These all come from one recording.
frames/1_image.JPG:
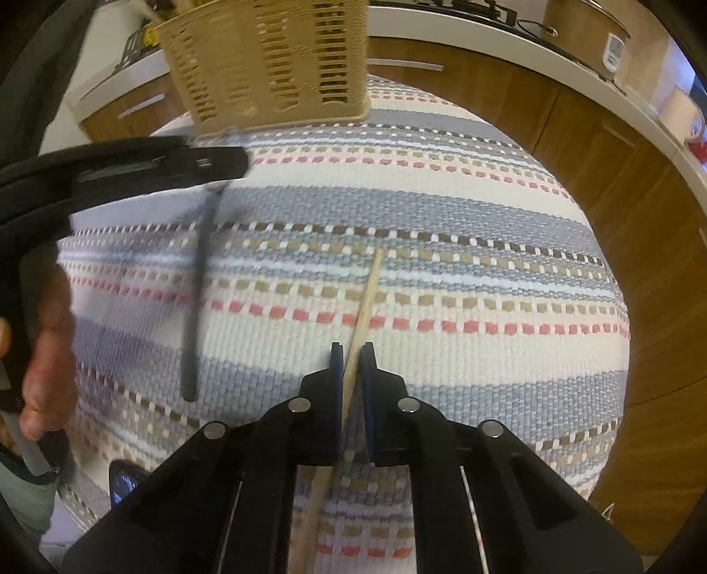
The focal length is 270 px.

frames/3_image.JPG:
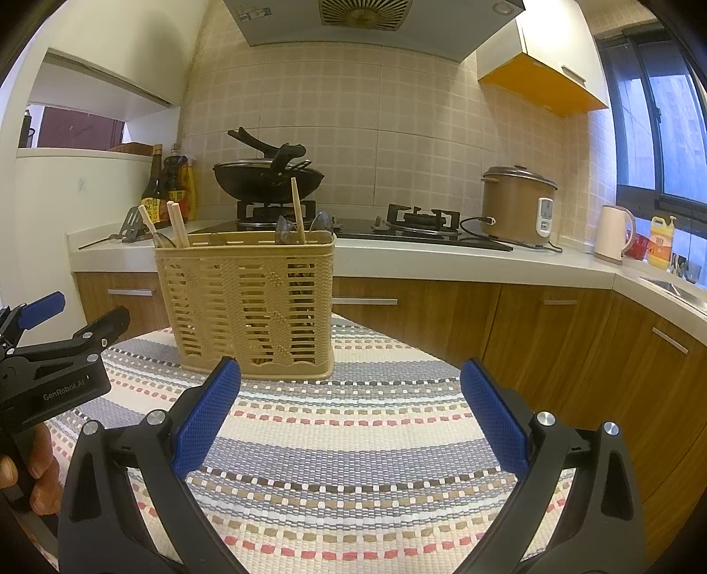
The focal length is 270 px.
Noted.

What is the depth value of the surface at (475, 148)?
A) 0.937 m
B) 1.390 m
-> A) 0.937 m
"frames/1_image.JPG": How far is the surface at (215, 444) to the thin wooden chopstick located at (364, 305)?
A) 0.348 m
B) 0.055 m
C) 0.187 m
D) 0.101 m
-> D) 0.101 m
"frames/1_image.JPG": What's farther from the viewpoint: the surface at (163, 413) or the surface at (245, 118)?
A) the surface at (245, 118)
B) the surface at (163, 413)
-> A) the surface at (245, 118)
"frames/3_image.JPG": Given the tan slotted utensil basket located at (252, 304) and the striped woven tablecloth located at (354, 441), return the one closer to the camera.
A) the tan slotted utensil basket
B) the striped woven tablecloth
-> B) the striped woven tablecloth
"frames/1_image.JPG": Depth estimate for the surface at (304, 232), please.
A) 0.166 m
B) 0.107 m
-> A) 0.166 m
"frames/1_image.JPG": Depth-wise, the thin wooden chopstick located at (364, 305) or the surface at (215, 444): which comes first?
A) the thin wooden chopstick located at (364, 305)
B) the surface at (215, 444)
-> B) the surface at (215, 444)
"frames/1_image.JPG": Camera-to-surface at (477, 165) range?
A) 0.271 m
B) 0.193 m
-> B) 0.193 m
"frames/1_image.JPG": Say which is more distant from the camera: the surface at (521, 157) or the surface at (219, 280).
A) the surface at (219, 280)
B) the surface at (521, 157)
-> B) the surface at (521, 157)
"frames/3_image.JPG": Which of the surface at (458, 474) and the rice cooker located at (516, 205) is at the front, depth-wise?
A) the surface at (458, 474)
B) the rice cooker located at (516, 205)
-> A) the surface at (458, 474)
